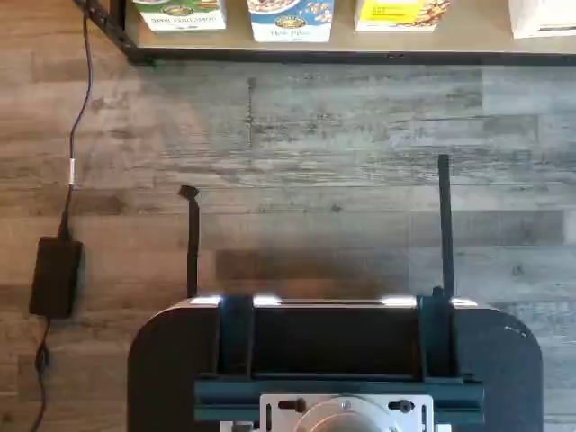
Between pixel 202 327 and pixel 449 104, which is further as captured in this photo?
pixel 449 104

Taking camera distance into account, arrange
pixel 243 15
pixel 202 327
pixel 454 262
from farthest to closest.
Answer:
pixel 454 262
pixel 243 15
pixel 202 327

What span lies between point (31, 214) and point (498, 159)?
2.802 feet

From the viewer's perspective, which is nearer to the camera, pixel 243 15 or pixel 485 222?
pixel 243 15

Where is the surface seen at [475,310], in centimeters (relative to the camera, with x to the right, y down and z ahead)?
(21.9, 10.2, 66.4)

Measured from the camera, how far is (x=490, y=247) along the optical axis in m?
0.979

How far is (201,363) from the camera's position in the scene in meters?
0.663

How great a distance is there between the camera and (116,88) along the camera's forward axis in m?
1.001

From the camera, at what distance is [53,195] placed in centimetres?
100.1

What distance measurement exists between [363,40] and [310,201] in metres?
0.290

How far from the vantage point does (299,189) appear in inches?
38.97

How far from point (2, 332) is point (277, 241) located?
0.532m

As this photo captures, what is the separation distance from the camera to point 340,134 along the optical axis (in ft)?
3.246

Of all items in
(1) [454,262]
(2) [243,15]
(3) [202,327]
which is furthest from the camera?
(1) [454,262]

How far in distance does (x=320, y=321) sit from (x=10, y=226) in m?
0.661

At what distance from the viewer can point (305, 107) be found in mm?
991

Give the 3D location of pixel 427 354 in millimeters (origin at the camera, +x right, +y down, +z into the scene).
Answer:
(153, 149, 633)

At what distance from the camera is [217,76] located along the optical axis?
99.6 cm

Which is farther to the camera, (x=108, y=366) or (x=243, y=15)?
(x=108, y=366)

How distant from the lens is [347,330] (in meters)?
0.660

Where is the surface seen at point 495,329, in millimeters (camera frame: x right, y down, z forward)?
(243, 126, 664)

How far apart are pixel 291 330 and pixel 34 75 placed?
0.711 metres

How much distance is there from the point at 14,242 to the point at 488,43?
906mm
